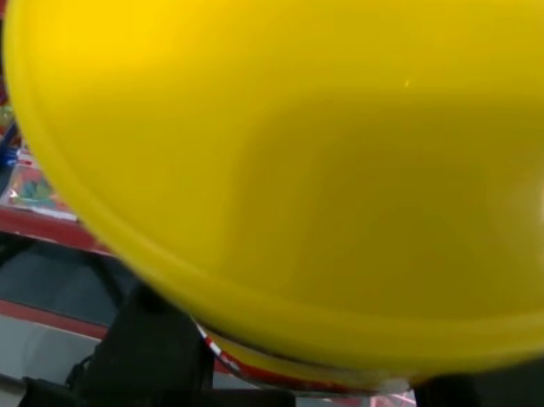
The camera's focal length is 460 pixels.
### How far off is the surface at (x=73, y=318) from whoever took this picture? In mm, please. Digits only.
1022

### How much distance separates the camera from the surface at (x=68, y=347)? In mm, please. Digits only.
1052

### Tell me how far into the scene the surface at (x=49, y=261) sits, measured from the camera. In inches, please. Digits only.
42.3

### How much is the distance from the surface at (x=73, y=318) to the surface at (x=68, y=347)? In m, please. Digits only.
0.083

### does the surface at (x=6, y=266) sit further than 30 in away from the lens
Yes.

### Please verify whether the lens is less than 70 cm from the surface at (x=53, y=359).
No.

